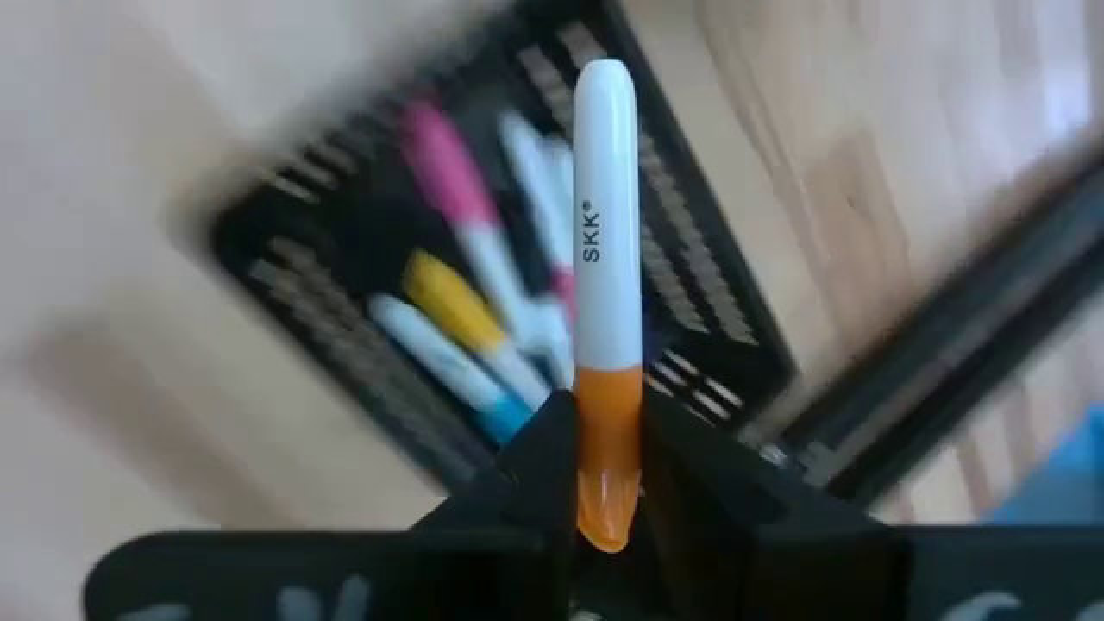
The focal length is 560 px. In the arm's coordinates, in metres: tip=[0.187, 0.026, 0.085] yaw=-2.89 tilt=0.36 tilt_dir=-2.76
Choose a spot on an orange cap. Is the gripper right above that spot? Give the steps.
Orange cap: at (609, 423)
Going straight down, the gripper lands at: (493, 291)
Offset right in the image ≈ -0.006 m (measured in the arm's xy plane; from this camera angle, the point appears right of the landing spot)
Offset up in the image ≈ 0.005 m (measured in the arm's xy plane; from this camera angle, the point appears below the landing spot)
Image right, in the arm's axes = (cos(yaw), sin(yaw)) = (cos(-2.89), sin(-2.89)) = (-0.969, -0.249)
Image up, in the arm's axes = (-sin(yaw), cos(yaw)) = (0.249, -0.969)
Move = offset right * image right + offset up * image up = -0.006 * (-0.969, -0.249) + 0.005 * (0.249, -0.969) = (0.007, -0.003) m
Goal = tip + move = (0.187, 0.026) + (0.007, -0.003) = (0.194, 0.023) m
Length of the move = sqrt(0.007^2 + (-0.003)^2) = 0.008 m
Lined up (within 0.02 m)? 0.008 < 0.02, so yes
